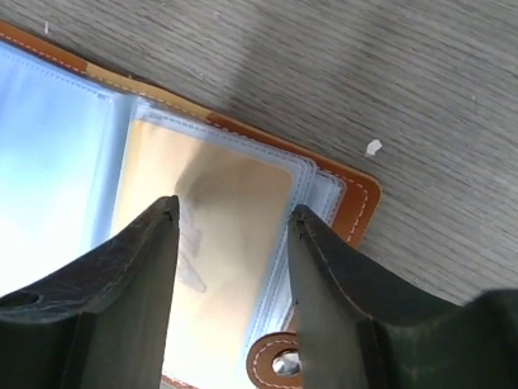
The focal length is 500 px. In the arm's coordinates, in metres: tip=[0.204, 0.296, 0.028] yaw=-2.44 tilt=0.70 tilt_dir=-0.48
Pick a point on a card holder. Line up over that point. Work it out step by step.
Card holder: pixel (36, 169)
Going straight down, the gripper lands at: (240, 204)
Error right in the picture ≈ -0.074 m
Error up in the picture ≈ 0.006 m
Picture right, in the arm's axes = (cos(yaw), sin(yaw)) = (cos(-2.44), sin(-2.44)) = (-0.764, -0.645)
Picture up, in the arm's axes = (-sin(yaw), cos(yaw)) = (0.645, -0.764)
Move = error right · picture right + error up · picture up = -0.074 · (-0.764, -0.645) + 0.006 · (0.645, -0.764) = (0.060, 0.043) m
Target = tip + move = (0.204, 0.296) + (0.060, 0.043) = (0.264, 0.339) m
Length of the move = √(0.060² + 0.043²) = 0.074 m
Already lined up (within 0.02 m)? 0.074 ≥ 0.02, so no
